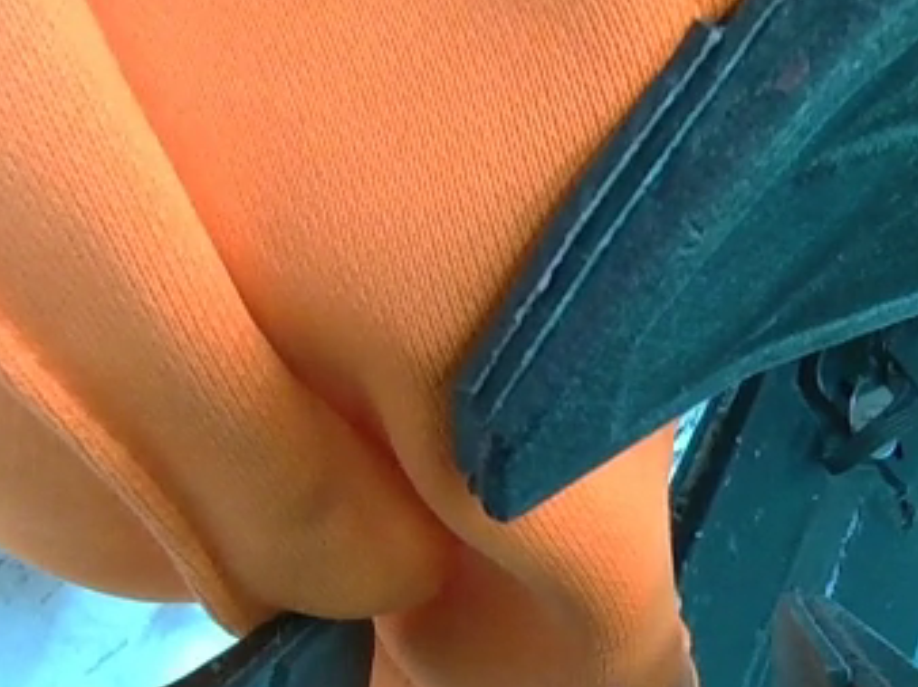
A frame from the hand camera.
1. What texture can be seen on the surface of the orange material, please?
Fine ribbed knit lines
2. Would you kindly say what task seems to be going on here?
Handling or moving fabric
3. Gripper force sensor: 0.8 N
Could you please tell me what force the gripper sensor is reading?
The gripper force sensor is reading 0.8 N.
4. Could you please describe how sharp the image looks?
The image is somewhat soft and grainy, though the fabric's weave can still be seen.
5. How much space is there between your fingertips and the spot @ (148, 147) in centimetres?
8.8
